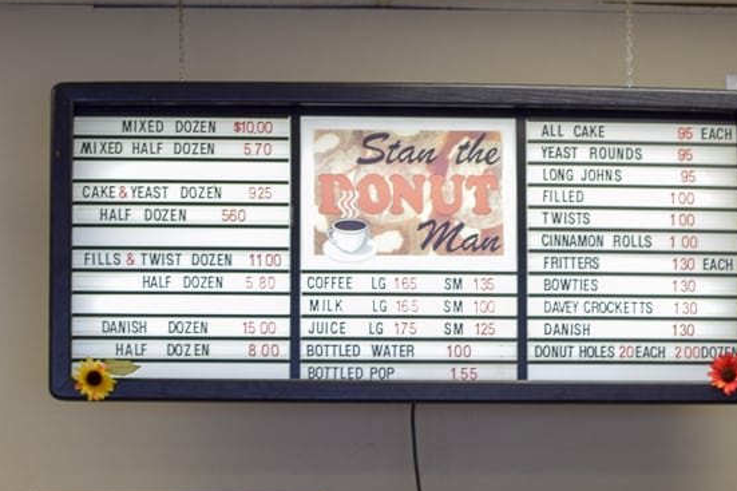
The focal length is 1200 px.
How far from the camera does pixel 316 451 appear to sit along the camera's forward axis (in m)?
3.03

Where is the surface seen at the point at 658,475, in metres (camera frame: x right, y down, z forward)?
(0.74, 0.58, 3.02)

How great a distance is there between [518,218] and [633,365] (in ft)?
1.37

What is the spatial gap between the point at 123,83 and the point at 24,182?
568mm

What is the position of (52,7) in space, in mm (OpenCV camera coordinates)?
(-812, -614, 3116)

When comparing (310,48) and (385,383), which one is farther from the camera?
(310,48)

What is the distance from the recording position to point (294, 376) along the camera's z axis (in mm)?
2650

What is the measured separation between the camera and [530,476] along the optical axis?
119 inches

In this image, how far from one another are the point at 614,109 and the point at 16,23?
154 centimetres

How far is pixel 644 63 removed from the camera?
10.1 feet

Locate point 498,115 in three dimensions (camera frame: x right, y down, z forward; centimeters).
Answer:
(29, -29, 267)

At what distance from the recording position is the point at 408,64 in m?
3.09

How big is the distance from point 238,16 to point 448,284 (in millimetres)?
953

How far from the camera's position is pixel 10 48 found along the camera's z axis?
3.10m

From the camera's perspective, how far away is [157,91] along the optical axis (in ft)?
8.71

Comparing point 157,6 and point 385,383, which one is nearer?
point 385,383

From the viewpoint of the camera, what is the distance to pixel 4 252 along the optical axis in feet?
10.1

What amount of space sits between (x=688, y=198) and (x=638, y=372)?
41cm

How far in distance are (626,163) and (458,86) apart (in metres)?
0.42

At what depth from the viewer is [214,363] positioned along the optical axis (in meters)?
2.66
